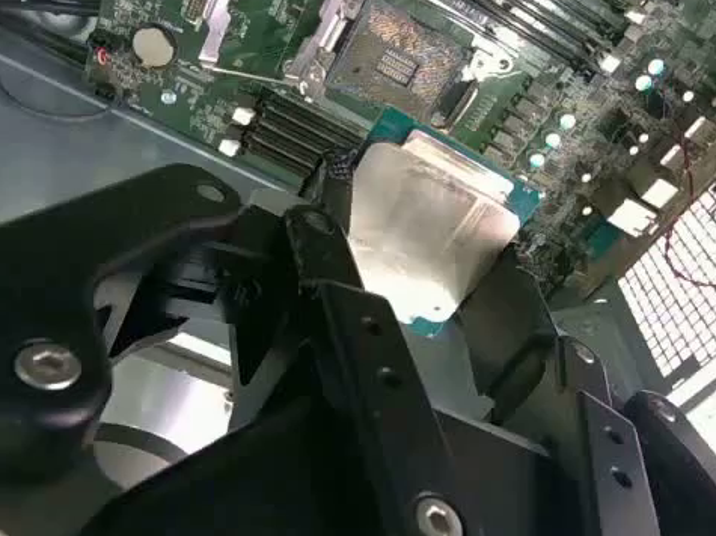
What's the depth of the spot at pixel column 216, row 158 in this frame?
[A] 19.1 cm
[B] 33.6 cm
[B]
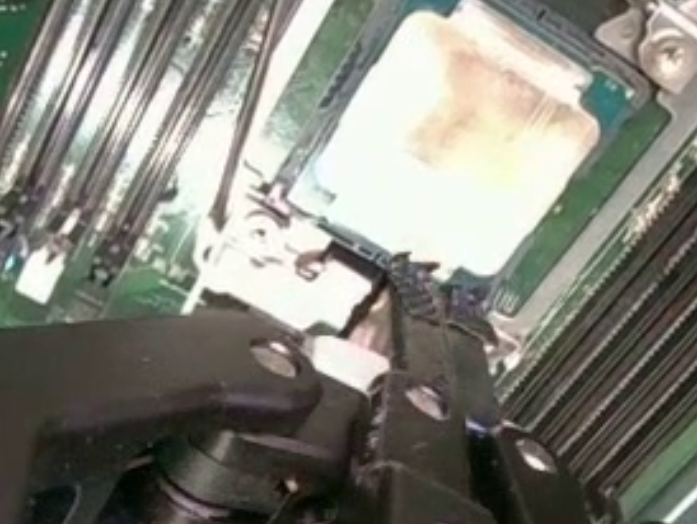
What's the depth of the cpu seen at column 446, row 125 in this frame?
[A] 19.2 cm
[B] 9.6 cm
[A]
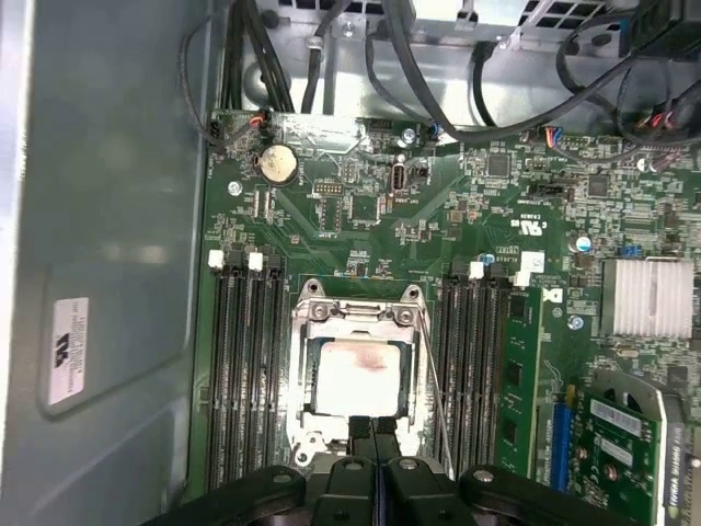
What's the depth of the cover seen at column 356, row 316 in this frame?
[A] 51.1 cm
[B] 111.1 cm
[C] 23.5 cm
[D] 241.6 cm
[C]
